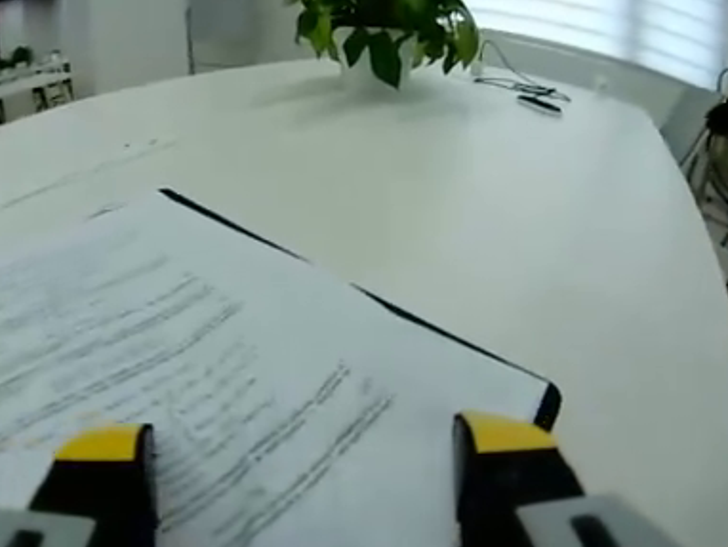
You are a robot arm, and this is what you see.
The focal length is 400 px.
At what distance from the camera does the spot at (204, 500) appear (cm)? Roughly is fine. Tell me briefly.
Looking through the camera, the spot at (204, 500) is about 10 cm away.

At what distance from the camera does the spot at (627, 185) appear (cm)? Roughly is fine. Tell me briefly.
Looking through the camera, the spot at (627, 185) is about 40 cm away.

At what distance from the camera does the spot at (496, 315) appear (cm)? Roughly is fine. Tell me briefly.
Looking through the camera, the spot at (496, 315) is about 20 cm away.

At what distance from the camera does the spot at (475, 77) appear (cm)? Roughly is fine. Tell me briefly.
Looking through the camera, the spot at (475, 77) is about 110 cm away.

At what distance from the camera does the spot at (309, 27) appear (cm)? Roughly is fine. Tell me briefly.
Looking through the camera, the spot at (309, 27) is about 66 cm away.

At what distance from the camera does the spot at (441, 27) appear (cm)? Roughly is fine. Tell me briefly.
Looking through the camera, the spot at (441, 27) is about 65 cm away.

